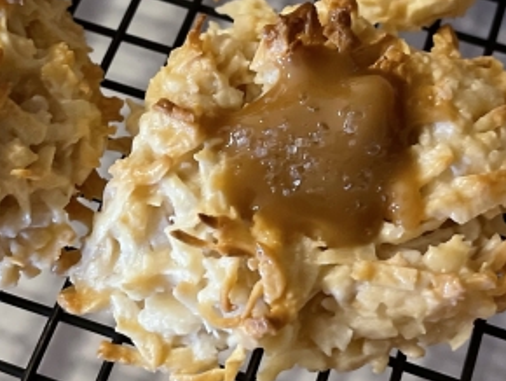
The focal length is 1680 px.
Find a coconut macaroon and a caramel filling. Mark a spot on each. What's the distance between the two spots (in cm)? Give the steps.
Coconut macaroon: at (313, 198), depth ≈ 20.1 cm
Caramel filling: at (323, 149), depth ≈ 20.1 cm
Offset across the image ≈ 0.6 cm
Depth offset = 20.1 − 20.1 = 0.0 cm
Straight-line distance = √(offset across the image² + depth offset²) = √(0.6² + 0.0²) = 0.6 cm
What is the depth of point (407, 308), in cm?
20.0
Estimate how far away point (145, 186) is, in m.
0.20
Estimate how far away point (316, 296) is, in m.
0.20
